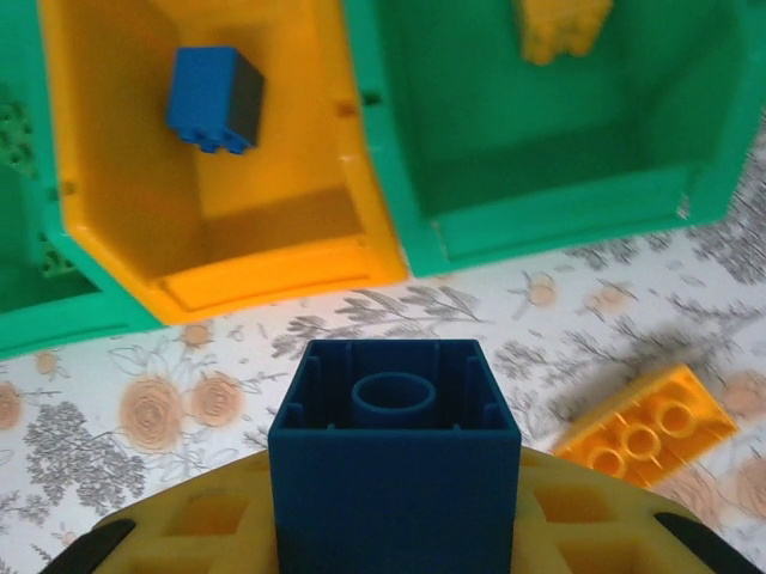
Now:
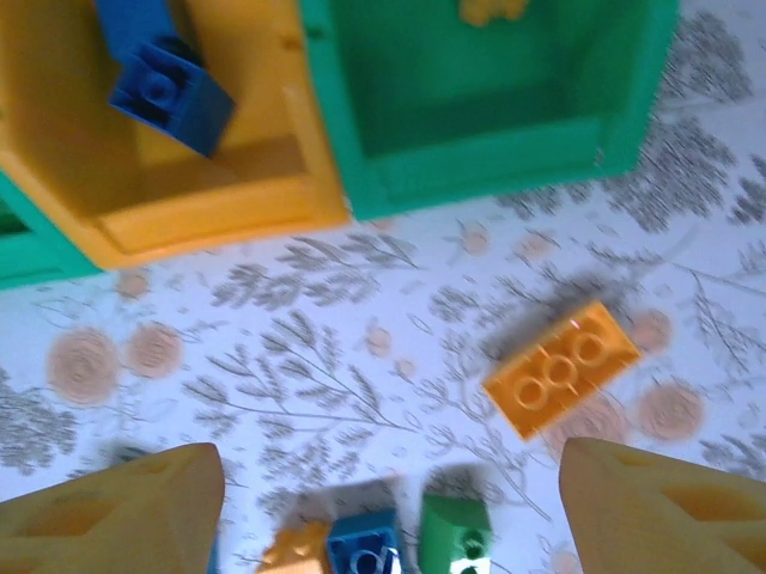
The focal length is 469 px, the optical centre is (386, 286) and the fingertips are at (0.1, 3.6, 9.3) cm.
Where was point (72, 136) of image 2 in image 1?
[139, 202]
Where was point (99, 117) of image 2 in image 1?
[164, 183]
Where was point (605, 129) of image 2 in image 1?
[692, 177]
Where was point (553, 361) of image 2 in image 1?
[632, 429]
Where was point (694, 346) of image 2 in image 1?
out of view
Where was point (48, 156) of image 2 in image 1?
[116, 224]
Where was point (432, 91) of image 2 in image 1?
[492, 136]
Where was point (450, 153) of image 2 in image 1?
[513, 209]
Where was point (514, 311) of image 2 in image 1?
[586, 369]
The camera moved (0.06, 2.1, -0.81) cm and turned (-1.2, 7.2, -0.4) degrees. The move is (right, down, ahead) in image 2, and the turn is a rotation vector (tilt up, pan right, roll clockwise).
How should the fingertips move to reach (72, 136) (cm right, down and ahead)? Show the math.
In image 1: (139, 202)
Lens distortion: small
With the camera's turn undone = (139, 202) rotated by (1.2, -7.2, 0.4) degrees = (57, 183)
Parallax in y = 183 − 136 = 47 px
Pixels from centre = 183 − 286 = -103 px
Depth = (focal length × move down − pixels from centre × move ahead) / parallax = (469 × 2.1 − (-103) × (-0.81)) / 47 = (984.9 − 83.43) / 47 = 901.47 / 47 = 19.2 cm
Right of the camera ≈ -13.1 cm
Down from the camera ≈ -6.2 cm
From the fingertips = (right, down, depth) − fingertips = (-13.1, -6.2, 19.2) − (0.1, 3.6, 9.3) = (-13.2, -9.8, 9.9) cm
Between the fingers? no
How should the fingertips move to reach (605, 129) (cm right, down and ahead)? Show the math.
In image 1: (692, 177)
Lens distortion: small
With the camera's turn undone = (692, 177) rotated by (1.2, -7.2, 0.4) degrees = (616, 176)
Parallax in y = 176 − 129 = 47 px
Pixels from centre = 176 − 286 = -110 px
Depth = (focal length × move down − pixels from centre × move ahead) / parallax = (469 × 2.1 − (-110) × (-0.81)) / 47 = (984.9 − 89.1) / 47 = 895.8 / 47 = 19.1 cm
Right of the camera = (x − centre x) × depth / focal length = (605 − 386) × 19.1 / 469 = 8.9 cm
Down from the camera = (y − centre y) × depth / focal length = (129 − 286) × 19.1 / 469 = -6.4 cm
From the fingertips = (right, down, depth) − fingertips = (8.9, -6.4, 19.1) − (0.1, 3.6, 9.3) = (8.8, -10.0, 9.8) cm
Between the fingers? no
